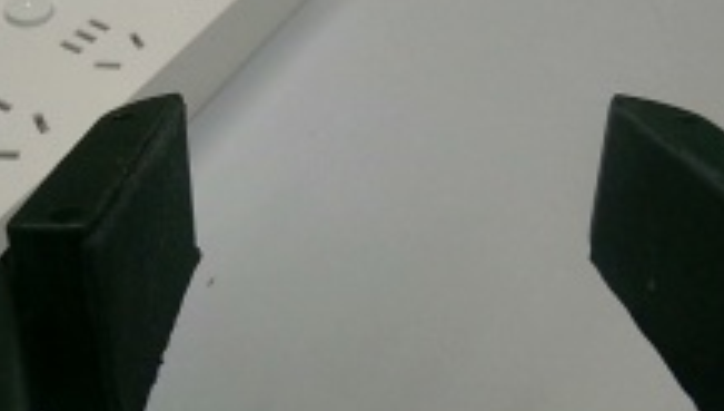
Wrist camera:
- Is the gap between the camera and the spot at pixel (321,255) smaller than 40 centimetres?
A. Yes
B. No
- A
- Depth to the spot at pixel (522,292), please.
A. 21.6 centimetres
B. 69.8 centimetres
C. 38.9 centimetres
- A
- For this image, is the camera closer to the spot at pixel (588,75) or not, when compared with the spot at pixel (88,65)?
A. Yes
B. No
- B
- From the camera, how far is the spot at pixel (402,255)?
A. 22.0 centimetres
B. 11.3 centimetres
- A
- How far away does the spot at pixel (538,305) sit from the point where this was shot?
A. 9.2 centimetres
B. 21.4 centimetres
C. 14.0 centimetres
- B
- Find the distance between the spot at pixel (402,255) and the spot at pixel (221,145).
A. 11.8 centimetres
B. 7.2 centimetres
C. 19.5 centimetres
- B
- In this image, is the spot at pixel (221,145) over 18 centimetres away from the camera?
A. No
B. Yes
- B
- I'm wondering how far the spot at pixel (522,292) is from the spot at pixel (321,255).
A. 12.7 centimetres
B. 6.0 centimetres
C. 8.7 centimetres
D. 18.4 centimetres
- B
